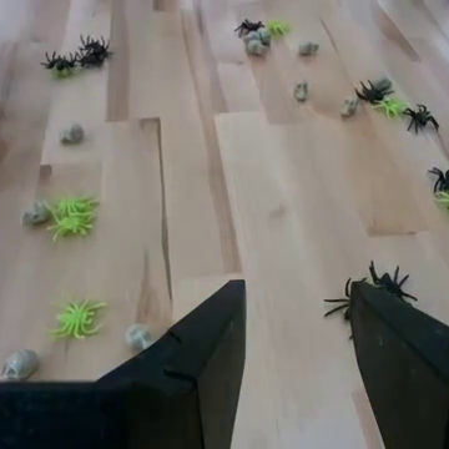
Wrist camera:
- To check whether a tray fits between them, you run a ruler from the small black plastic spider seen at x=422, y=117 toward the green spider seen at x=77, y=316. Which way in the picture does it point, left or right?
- left
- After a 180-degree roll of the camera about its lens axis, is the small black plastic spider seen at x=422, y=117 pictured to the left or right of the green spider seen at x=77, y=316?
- left
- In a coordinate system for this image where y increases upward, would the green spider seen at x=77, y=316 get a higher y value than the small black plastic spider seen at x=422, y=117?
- no
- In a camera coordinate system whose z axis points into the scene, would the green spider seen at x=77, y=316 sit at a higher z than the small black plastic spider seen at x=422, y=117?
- no
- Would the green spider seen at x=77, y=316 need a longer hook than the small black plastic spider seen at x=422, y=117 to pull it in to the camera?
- no
